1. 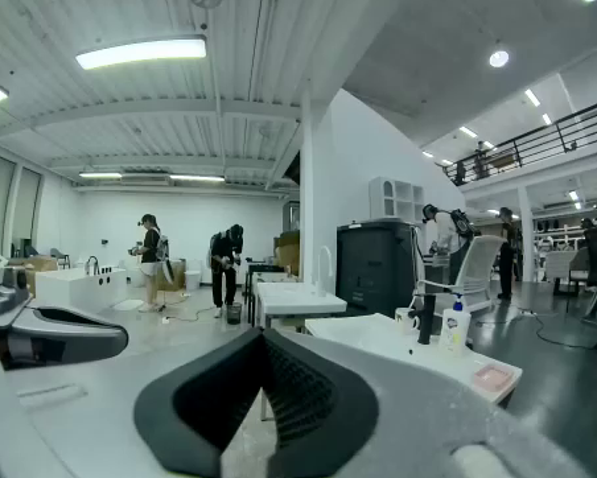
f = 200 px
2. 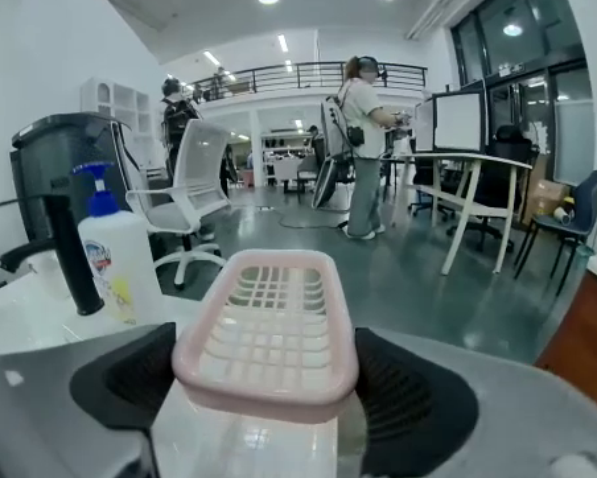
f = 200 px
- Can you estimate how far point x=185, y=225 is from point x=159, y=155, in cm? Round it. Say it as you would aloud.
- Two hundred forty-five centimetres
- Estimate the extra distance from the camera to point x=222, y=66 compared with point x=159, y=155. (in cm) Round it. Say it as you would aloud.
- Two hundred thirty-nine centimetres
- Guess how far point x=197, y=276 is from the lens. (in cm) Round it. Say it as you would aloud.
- One hundred thirteen centimetres
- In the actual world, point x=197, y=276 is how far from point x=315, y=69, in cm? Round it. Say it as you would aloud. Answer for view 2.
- Six hundred fourteen centimetres
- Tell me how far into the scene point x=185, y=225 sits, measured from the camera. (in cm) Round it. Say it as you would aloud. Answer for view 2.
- Eighty-six centimetres
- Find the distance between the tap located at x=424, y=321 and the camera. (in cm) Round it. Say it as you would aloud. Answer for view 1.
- Sixty-four centimetres
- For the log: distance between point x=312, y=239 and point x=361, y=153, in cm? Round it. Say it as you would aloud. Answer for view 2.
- Eighty centimetres
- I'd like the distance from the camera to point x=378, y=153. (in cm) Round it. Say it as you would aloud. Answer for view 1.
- Three hundred ten centimetres
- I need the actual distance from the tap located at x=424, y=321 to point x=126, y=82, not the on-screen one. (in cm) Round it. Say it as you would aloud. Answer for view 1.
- Three hundred seven centimetres
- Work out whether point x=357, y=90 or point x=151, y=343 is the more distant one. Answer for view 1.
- Point x=357, y=90
